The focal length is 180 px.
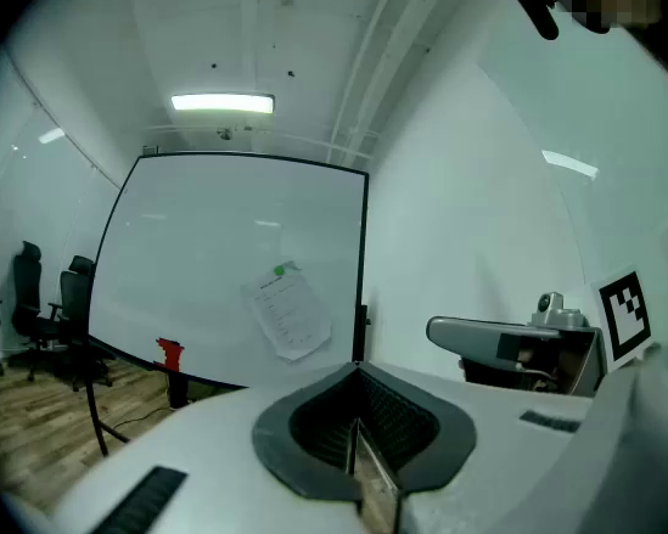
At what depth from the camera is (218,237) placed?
2.043 feet

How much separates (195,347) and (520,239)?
1217 millimetres

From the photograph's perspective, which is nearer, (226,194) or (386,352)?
(226,194)

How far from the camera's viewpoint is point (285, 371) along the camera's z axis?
54.9 centimetres

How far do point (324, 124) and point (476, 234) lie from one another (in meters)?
2.518

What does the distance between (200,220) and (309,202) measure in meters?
0.433

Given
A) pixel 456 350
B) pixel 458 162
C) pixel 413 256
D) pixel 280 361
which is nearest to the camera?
pixel 456 350

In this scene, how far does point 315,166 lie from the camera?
745mm

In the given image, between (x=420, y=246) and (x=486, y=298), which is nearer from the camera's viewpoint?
(x=486, y=298)

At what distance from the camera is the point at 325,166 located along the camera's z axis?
753 mm

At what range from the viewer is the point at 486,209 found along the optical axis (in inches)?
24.95

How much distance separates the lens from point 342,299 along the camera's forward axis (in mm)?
634

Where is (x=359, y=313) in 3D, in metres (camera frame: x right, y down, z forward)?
(0.089, 0.164, 0.629)

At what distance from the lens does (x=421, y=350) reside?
881 millimetres

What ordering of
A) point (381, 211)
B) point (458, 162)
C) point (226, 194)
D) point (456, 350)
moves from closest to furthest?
point (456, 350) → point (226, 194) → point (458, 162) → point (381, 211)

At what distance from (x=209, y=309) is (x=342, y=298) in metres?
0.463

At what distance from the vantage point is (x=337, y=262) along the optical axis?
0.663 metres

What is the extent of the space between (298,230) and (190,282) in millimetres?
437

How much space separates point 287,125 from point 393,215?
2.160 m

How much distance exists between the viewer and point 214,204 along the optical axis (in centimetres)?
64.6

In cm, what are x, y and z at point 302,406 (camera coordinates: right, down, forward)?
(-1.4, 5.6, 6.3)

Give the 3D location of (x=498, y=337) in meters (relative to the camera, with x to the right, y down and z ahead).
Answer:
(0.109, 0.047, 0.090)
